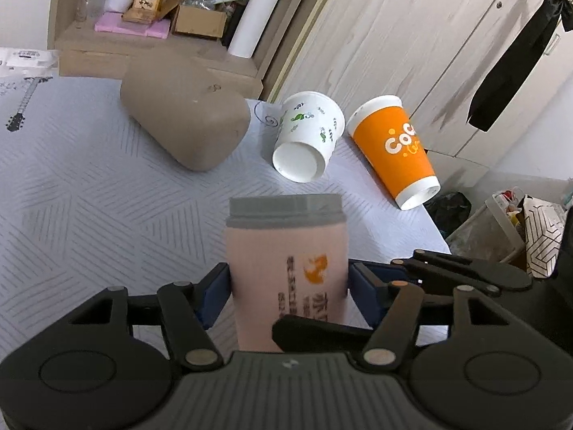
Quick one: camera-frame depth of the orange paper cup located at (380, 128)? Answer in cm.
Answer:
36.0 centimetres
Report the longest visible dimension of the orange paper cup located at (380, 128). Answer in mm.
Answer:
148 millimetres
